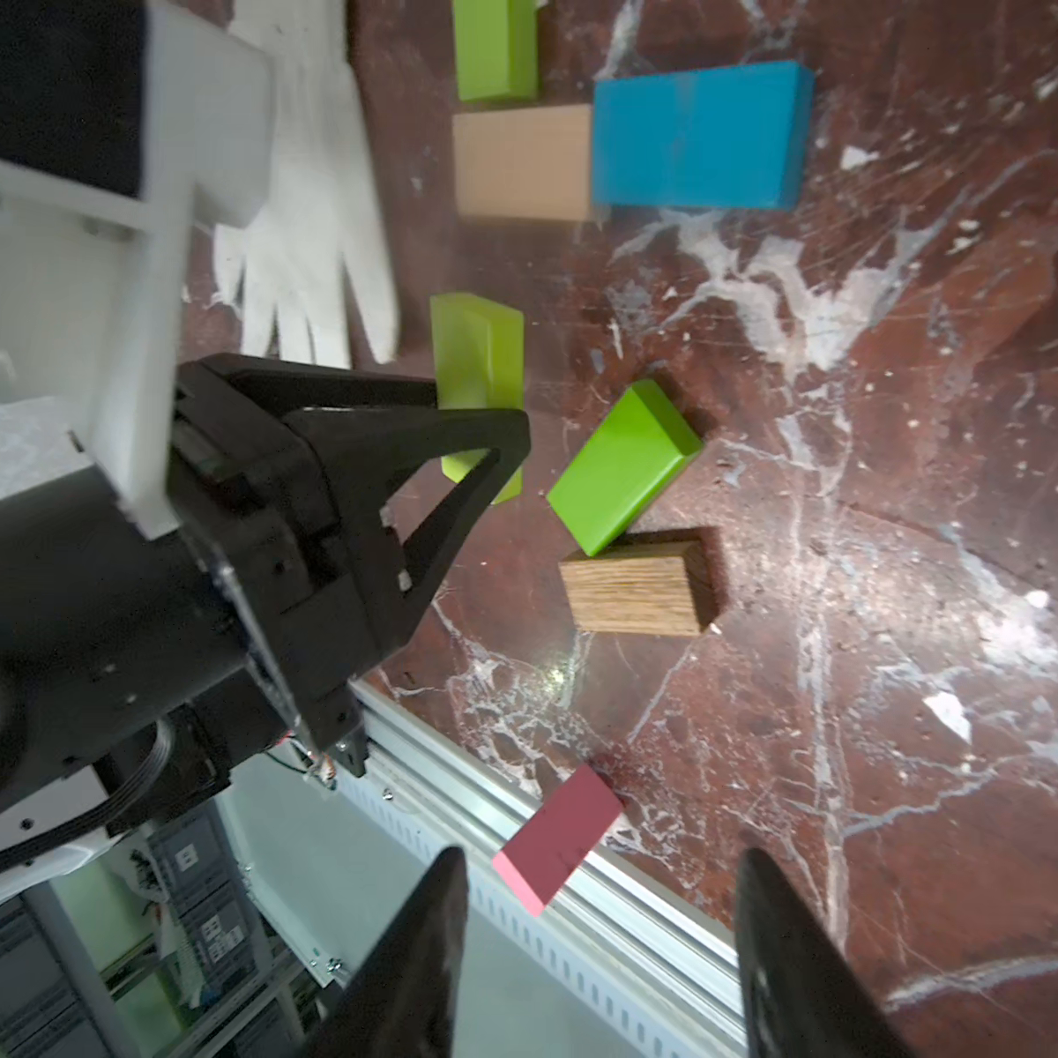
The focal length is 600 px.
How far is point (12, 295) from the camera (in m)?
0.105
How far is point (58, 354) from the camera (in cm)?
11.3
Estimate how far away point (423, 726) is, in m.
0.391
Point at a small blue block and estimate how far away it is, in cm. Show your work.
Position in the image: (697, 137)
Edge pixels: (593, 134), (807, 134)
Apparent size = 807 − 593 = 214 px
Actual size ≈ 6.1 cm
Distance from the camera = focal length × actual size ÷ apparent size = 600 × 6.1 ÷ 214 = 17.1 cm
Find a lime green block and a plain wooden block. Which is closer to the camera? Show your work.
Lime green block: pixel (491, 41), depth ≈ 18.8 cm
Plain wooden block: pixel (638, 589), depth ≈ 22.3 cm
Depths: 18.8 < 22.3
Closer: lime green block
